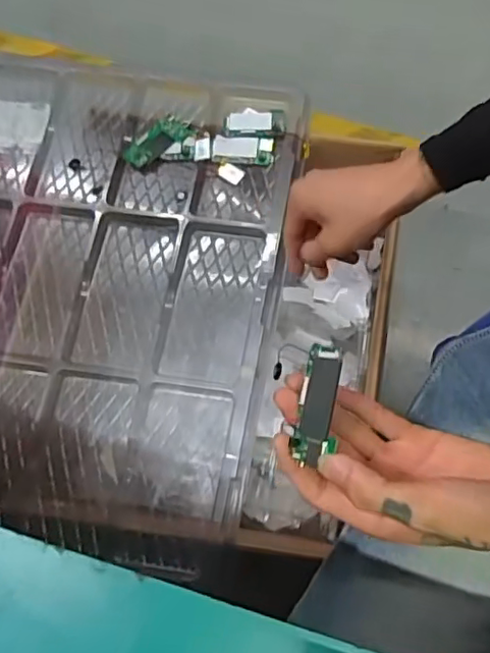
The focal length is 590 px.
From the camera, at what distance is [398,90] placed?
109.9 cm

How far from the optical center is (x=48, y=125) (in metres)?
0.722

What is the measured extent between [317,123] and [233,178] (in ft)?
1.569

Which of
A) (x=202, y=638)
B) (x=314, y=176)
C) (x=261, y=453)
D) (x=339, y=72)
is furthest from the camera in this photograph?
(x=339, y=72)

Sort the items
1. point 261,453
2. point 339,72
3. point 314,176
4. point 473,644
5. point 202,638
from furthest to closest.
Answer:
point 339,72, point 261,453, point 314,176, point 473,644, point 202,638

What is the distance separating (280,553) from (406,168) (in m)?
0.366

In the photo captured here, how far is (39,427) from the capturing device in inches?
24.37

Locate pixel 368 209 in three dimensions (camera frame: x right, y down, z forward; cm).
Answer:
(10.3, -9.5, 47.0)

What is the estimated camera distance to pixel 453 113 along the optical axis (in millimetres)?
1088

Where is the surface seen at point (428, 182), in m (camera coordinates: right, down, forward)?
(0.145, -0.112, 0.442)

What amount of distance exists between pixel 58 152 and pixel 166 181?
0.439 ft

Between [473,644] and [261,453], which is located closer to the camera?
[473,644]

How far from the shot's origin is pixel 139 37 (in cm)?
147.0

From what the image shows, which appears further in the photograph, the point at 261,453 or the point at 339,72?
the point at 339,72

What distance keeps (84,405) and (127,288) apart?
0.131m

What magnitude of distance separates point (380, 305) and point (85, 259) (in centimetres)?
32.7

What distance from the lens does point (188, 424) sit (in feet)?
1.978

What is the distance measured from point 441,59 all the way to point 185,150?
26.31 inches

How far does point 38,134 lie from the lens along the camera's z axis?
72.3cm

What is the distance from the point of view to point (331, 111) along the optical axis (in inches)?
43.80

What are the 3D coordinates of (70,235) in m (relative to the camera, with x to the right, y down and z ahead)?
(-0.185, -0.100, 0.682)

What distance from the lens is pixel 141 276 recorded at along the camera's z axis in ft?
2.173

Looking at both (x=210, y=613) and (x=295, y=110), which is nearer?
(x=210, y=613)
